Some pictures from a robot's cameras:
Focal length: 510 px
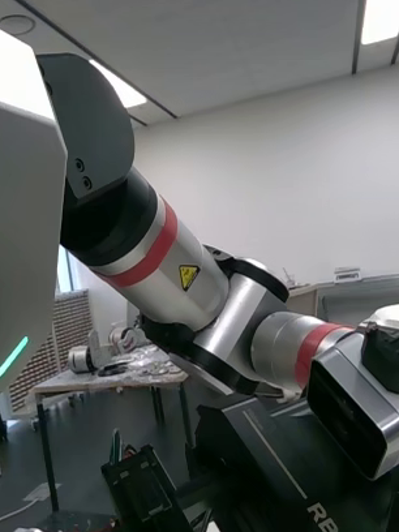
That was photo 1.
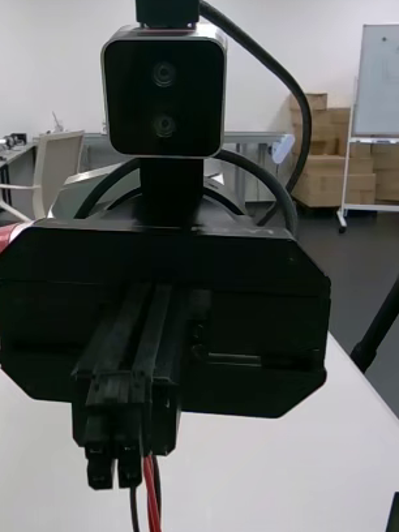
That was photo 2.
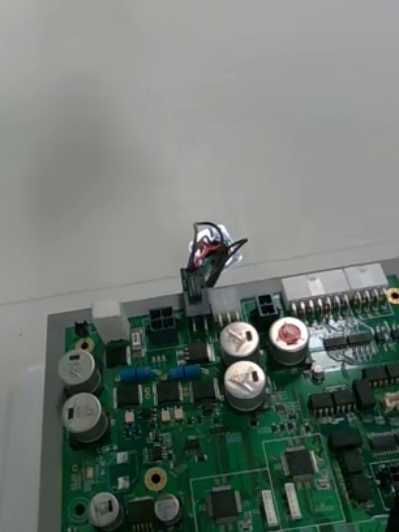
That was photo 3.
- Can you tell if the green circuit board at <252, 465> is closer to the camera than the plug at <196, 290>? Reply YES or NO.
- YES
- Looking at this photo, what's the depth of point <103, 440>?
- The distance between the lens and point <103, 440> is 0.23 metres.
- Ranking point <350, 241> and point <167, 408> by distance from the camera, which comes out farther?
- Of the two, point <350, 241> and point <167, 408>, the farther is point <350, 241>.
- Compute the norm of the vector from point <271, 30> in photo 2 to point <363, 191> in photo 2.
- Between point <271, 30> in photo 2 and point <363, 191> in photo 2, the distance is 1.75 metres.
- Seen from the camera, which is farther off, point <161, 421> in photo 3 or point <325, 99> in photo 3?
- Between point <161, 421> in photo 3 and point <325, 99> in photo 3, the greater distance from the camera belongs to point <325, 99> in photo 3.
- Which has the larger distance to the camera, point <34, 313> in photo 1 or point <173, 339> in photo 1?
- Between point <34, 313> in photo 1 and point <173, 339> in photo 1, the more distant from the lens is point <173, 339> in photo 1.
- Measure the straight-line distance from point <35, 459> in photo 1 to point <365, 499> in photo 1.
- distance from point <35, 459> in photo 1 to point <365, 499> in photo 1 is roughly 3.62 metres
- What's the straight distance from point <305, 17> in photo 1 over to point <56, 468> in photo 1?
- The segment joining point <305, 17> in photo 1 and point <56, 468> in photo 1 has a length of 3.49 metres.
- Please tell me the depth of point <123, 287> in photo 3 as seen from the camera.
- The depth at point <123, 287> in photo 3 is 0.45 metres.
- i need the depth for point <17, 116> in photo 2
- The camera is separated from point <17, 116> in photo 2 by 4.82 metres.
